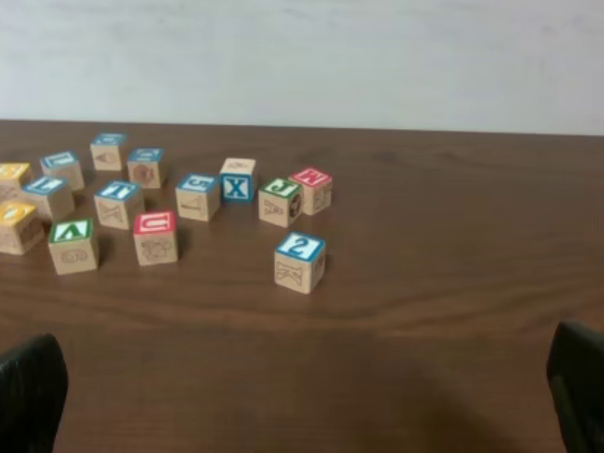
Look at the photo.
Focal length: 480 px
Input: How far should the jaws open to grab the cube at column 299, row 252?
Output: 3.7 cm
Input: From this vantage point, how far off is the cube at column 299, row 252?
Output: 34.5 cm, roughly.
